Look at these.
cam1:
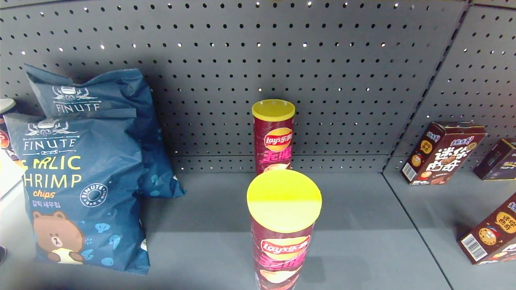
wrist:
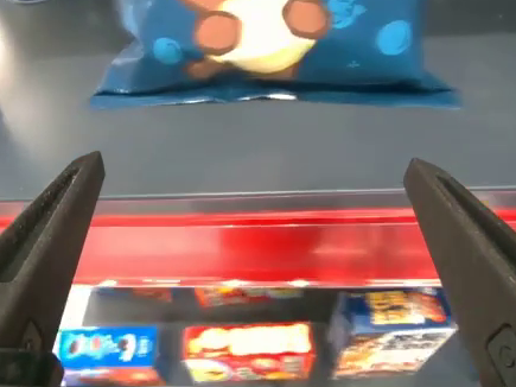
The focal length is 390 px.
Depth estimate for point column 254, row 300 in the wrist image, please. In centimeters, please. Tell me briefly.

Somewhere near 55.5 centimetres.

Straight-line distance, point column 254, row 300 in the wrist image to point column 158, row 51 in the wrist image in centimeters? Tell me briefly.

About 42.3 centimetres apart.

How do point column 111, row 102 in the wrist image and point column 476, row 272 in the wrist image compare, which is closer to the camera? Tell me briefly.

Point column 476, row 272 in the wrist image, I think.

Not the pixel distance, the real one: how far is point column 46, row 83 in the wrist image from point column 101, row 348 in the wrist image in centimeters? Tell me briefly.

roughly 34.0 centimetres

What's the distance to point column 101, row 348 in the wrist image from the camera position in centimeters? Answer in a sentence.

The camera is 45.6 centimetres from point column 101, row 348 in the wrist image.

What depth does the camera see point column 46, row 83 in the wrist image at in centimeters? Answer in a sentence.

It's about 24.7 centimetres away.

